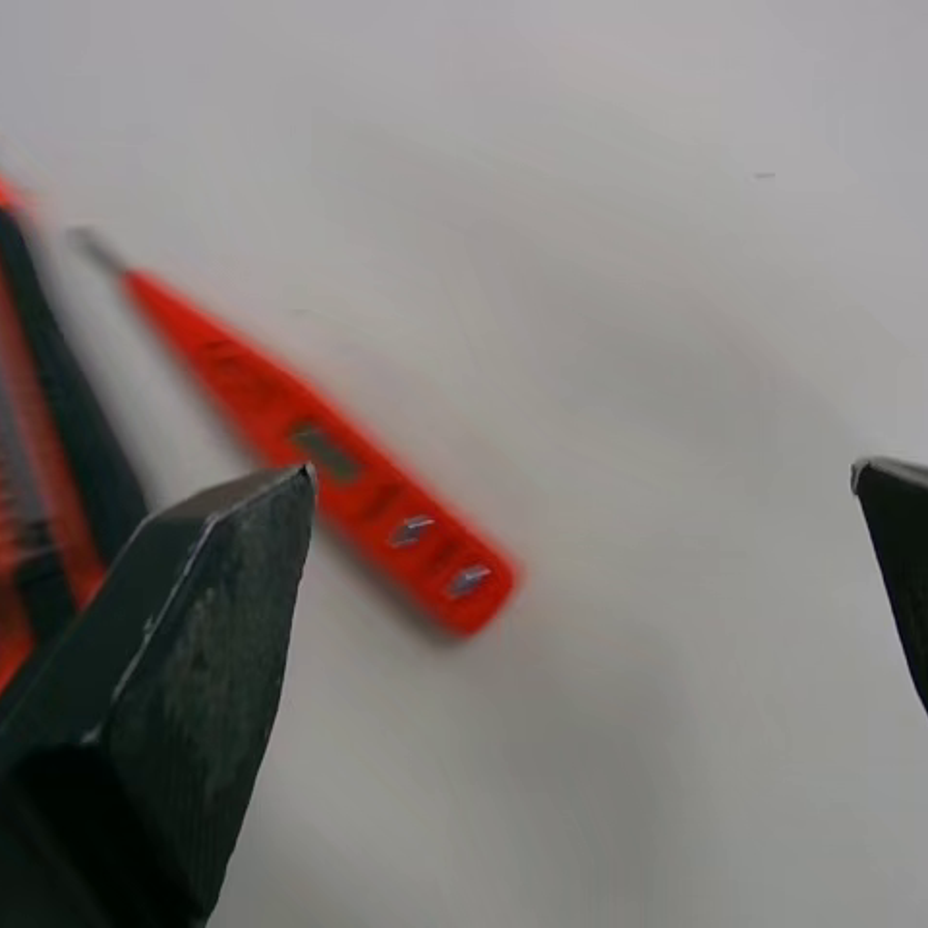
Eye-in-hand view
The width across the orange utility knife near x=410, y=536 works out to 1.8 centimeters.
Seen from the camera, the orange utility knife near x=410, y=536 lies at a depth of 15.8 centimeters.
